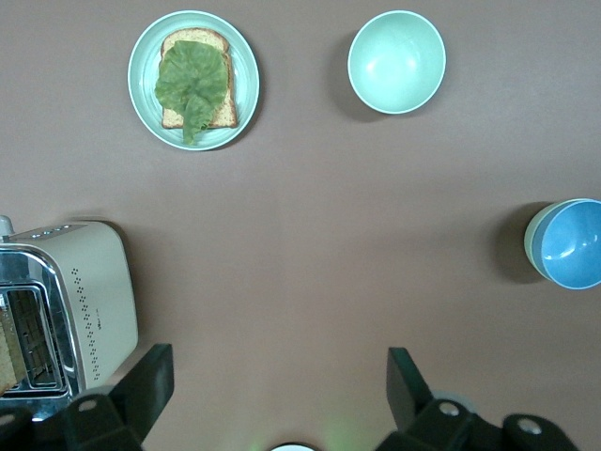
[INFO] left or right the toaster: left
